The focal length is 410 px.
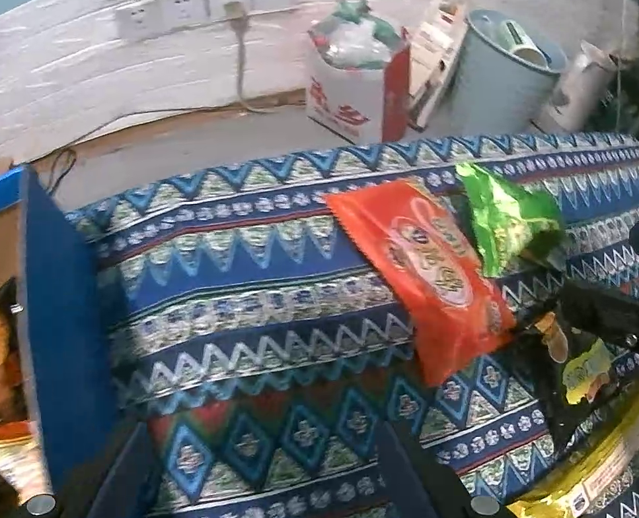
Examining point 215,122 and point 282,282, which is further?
point 215,122

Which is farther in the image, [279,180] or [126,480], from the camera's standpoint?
[279,180]

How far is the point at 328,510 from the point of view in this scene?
0.656 ft

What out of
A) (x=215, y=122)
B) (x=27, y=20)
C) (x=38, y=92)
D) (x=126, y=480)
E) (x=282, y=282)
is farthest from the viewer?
(x=215, y=122)

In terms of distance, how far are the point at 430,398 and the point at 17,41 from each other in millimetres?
845

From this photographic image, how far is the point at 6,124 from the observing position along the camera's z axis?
0.65 metres

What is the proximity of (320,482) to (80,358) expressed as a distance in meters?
0.15

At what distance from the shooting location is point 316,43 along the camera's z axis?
639mm

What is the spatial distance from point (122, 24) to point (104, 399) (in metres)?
0.70

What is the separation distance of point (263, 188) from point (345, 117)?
0.51 metres

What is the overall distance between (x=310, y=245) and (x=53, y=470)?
0.22m

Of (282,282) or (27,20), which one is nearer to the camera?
(282,282)

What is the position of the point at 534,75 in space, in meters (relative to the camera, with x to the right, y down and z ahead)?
(0.432, -0.373, 0.664)

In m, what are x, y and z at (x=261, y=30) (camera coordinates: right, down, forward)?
(-0.098, -0.468, 0.722)

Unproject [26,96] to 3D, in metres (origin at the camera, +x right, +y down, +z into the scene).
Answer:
(-0.574, -0.364, 0.622)

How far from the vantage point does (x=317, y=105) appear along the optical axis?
794mm

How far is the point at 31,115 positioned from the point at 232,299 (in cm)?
76.0

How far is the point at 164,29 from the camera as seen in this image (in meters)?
0.65

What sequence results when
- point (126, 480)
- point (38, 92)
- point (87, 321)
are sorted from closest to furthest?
point (126, 480)
point (87, 321)
point (38, 92)

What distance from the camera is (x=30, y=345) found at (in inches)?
5.21

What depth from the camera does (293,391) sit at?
23.6cm

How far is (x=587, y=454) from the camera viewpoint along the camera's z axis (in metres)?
0.21

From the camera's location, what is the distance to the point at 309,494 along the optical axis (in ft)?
0.67
